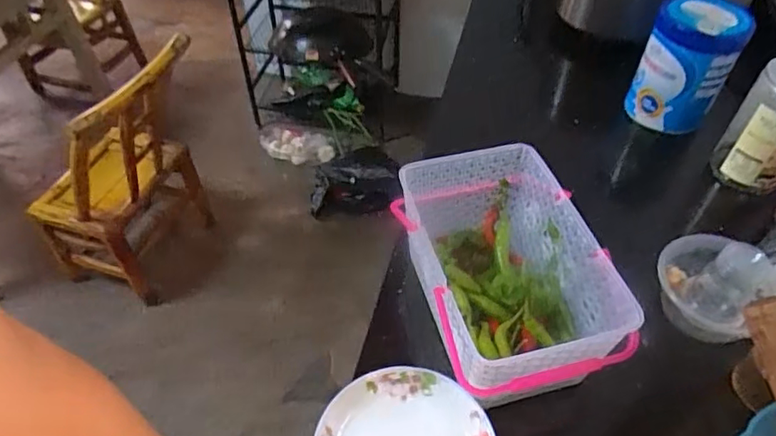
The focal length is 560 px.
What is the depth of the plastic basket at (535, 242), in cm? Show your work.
Edge pixels: (477, 149), (567, 387)
Actual size ~ 28.8 cm
Size in pixels = sqrt((567 - 477)**2 + (387 - 149)**2) = 254 px
Distance = focal length * actual size / size in pixels = 560 * 28.8 / 254 = 63.5 cm
